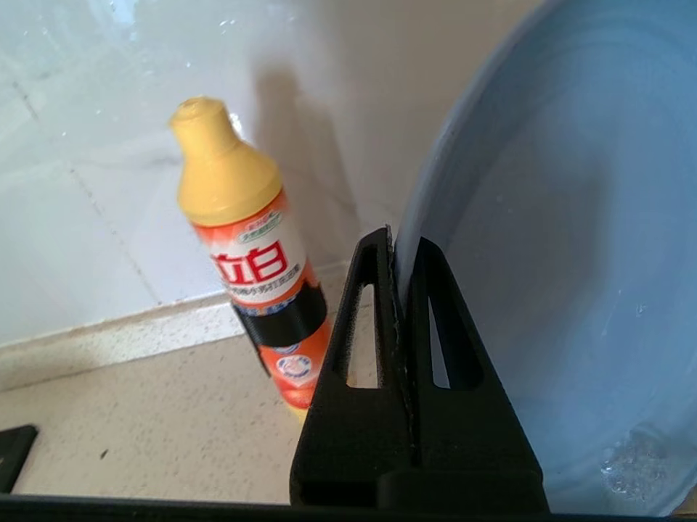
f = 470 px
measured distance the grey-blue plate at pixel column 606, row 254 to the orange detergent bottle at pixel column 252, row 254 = 7.4 inches.
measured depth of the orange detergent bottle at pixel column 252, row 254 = 11.2 inches.
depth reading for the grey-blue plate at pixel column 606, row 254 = 7.4 inches.
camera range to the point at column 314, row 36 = 13.3 inches.
